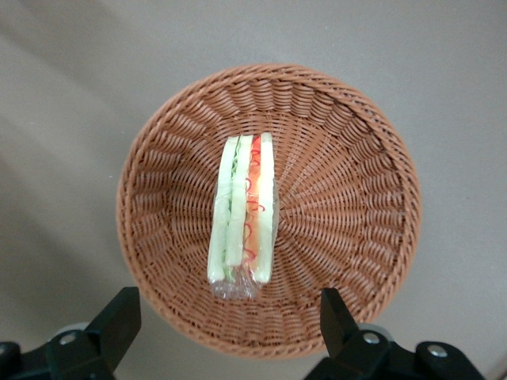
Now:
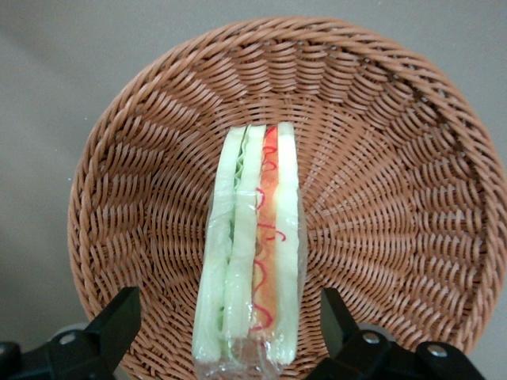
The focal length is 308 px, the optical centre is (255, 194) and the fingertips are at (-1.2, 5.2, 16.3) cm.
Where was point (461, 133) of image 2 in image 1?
[383, 139]
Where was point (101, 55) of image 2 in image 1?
[134, 85]
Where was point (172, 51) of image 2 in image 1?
[188, 87]
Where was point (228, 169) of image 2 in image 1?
[227, 165]
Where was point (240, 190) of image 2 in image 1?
[235, 179]
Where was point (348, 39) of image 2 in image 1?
[305, 78]
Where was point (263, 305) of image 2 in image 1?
[250, 248]
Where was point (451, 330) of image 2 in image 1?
[385, 276]
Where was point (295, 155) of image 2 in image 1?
[272, 156]
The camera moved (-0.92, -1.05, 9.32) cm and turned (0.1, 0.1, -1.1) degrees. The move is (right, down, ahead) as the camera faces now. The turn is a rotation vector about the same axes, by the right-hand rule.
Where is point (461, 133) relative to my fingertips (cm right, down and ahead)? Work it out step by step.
In image 1: (383, 139)
Lens distortion: small
With the camera's turn undone = (383, 139) rotated by (-0.1, -0.1, 1.1) degrees = (383, 142)
Parallax in x = 383 - 461 = -78 px
Pixels from centre = 383 - 255 = 128 px
Depth = (focal length * move right - pixels from centre * move ahead) / parallax = (308 * (-0.92) - 128 * 9.32) / (-78) = (-283.36 - 1192.96) / (-78) = -1476.32 / (-78) = 18.9 cm
Right of the camera = (x - centre x) * depth / focal length = (461 - 255) * 18.9 / 308 = 12.6 cm
Down from the camera = (y - centre y) * depth / focal length = (133 - 194) * 18.9 / 308 = -3.7 cm
Offset = (right, down, depth) - fingertips = (12.6, -3.7, 18.9) - (-1.2, 5.2, 16.3) = (13.8, -8.9, 2.6) cm
Between the fingers? no
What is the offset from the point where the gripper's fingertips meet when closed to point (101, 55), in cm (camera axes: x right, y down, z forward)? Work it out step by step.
In image 1: (134, 85)
Lens distortion: small
With the camera's turn undone = (134, 85) rotated by (-0.1, -0.1, 1.1) degrees = (136, 83)
Parallax in x = 136 - 101 = 35 px
Pixels from centre = 136 - 255 = -119 px
Depth = (focal length * move right - pixels from centre * move ahead) / parallax = (308 * (-0.92) - (-119) * 9.32) / 35 = (-283.36 - (-1109.08)) / 35 = 825.72 / 35 = 23.6 cm
Right of the camera ~ -12.0 cm
Down from the camera ~ -10.8 cm
Offset = (right, down, depth) - fingertips = (-12.0, -10.8, 23.6) - (-1.2, 5.2, 16.3) = (-10.8, -16.0, 7.3) cm
Between the fingers? no
